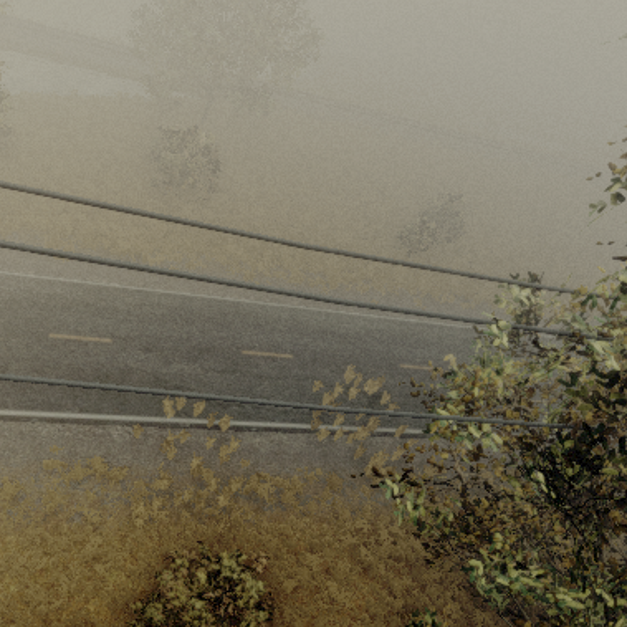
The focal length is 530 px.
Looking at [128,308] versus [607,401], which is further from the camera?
[128,308]

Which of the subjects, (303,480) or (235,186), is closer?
(303,480)

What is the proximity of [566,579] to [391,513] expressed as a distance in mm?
10116

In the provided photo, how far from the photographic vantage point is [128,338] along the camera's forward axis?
19.5 meters

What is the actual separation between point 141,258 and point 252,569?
1664 cm

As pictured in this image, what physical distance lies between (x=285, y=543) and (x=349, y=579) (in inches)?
84.5

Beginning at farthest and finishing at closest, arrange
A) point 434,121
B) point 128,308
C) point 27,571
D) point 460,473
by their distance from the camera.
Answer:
point 434,121 > point 128,308 > point 27,571 > point 460,473

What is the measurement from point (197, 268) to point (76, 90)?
19.4 m

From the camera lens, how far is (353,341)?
24.6 meters

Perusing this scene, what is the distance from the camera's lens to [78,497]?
46.1ft

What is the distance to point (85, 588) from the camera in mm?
12206

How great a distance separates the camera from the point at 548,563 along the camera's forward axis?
35.8 ft

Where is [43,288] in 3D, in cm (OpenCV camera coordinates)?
(-1074, -101, 2005)

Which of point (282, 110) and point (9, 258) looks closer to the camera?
point (9, 258)

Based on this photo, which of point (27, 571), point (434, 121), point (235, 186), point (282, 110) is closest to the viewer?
point (27, 571)

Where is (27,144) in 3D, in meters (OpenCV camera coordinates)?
(-15.77, -9.19, 28.65)

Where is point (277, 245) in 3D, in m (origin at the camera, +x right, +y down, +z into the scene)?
(-2.13, -3.49, 29.19)

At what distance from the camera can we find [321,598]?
1456 centimetres
